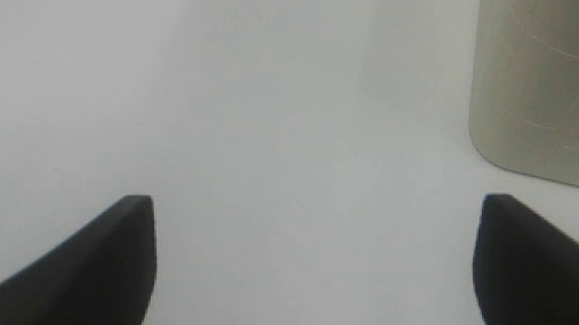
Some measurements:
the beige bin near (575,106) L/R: right
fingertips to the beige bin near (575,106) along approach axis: 193 millimeters
